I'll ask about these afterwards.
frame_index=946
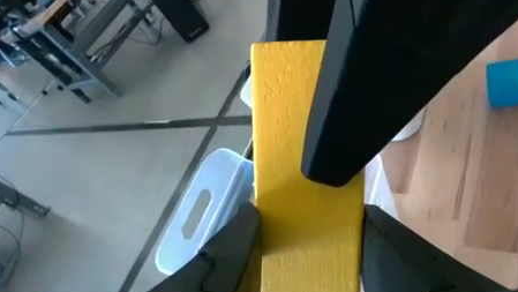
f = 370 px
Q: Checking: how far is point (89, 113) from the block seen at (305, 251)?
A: 391.6 centimetres
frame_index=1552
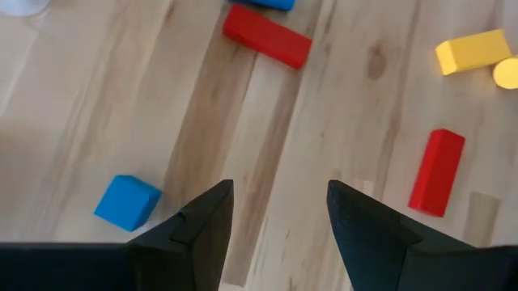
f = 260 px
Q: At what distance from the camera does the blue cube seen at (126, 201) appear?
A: 18.3 centimetres
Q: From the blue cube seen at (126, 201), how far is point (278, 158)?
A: 12.2 centimetres
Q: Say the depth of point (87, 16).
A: 22.3 centimetres
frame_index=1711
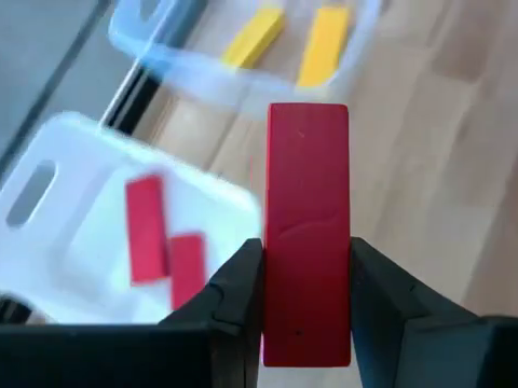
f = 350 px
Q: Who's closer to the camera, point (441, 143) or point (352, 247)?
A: point (352, 247)
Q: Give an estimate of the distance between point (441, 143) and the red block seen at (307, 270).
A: 22.7 centimetres
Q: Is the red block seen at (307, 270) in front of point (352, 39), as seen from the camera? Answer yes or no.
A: yes
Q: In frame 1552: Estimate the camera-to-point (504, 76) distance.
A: 25.1 centimetres
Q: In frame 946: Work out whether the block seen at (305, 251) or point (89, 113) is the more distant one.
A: point (89, 113)
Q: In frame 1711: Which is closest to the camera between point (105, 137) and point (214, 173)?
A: point (105, 137)
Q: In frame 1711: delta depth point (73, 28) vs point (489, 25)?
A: 145.1 centimetres
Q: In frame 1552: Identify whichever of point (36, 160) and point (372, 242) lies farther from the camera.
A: point (36, 160)
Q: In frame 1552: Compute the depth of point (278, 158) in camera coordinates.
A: 22.8 centimetres
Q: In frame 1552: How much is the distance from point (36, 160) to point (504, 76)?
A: 42.4 centimetres
